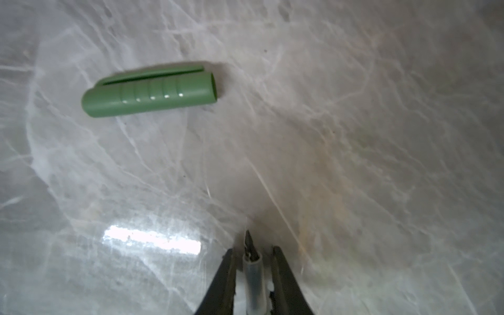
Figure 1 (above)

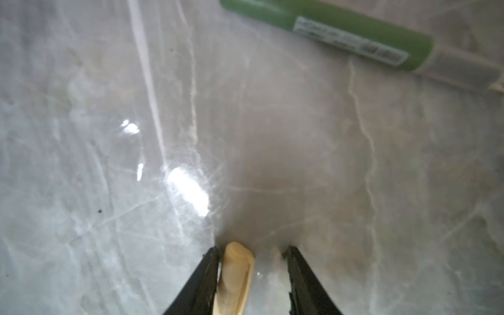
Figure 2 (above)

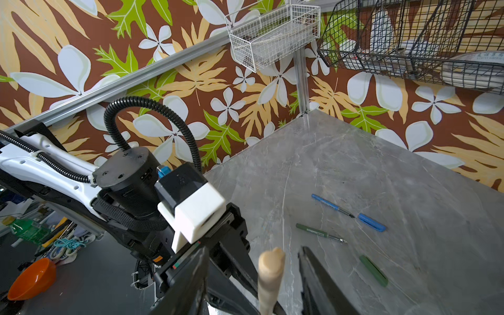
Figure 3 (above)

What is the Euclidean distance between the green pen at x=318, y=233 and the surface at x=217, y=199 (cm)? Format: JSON {"value_cm": 41.0}
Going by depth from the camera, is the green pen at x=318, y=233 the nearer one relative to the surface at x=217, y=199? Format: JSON {"value": false}
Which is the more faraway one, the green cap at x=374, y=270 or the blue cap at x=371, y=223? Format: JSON {"value": "blue cap"}
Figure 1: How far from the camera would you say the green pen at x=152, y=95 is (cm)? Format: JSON {"value_cm": 7.8}
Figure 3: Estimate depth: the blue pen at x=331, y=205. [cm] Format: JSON {"value_cm": 49.6}
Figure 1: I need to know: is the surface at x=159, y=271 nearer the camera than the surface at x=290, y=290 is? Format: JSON {"value": false}
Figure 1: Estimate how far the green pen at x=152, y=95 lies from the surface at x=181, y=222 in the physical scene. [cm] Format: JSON {"value_cm": 6.1}
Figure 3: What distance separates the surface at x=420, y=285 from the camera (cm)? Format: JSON {"value_cm": 33.9}
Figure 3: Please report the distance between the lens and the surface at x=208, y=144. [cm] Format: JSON {"value_cm": 77.6}
